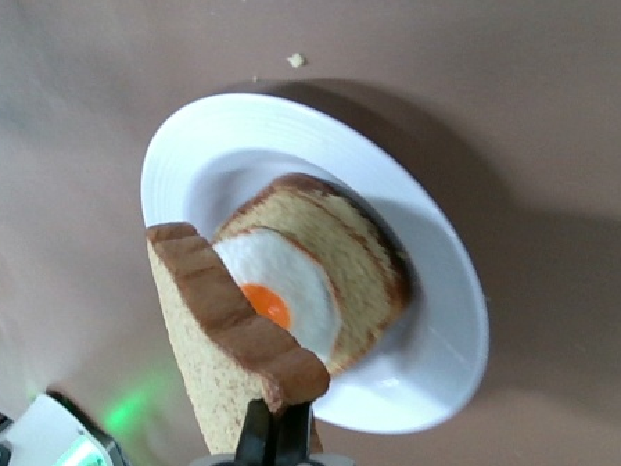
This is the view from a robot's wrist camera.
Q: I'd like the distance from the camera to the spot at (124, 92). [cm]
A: Depth: 34.2 centimeters.
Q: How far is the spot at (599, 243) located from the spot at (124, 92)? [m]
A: Approximately 0.284 meters.
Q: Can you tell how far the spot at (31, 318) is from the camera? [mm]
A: The spot at (31, 318) sits about 683 millimeters away.
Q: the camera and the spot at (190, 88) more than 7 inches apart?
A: Yes
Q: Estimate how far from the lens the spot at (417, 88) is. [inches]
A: About 9.1 inches from the camera.
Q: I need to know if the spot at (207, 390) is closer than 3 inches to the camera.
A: No
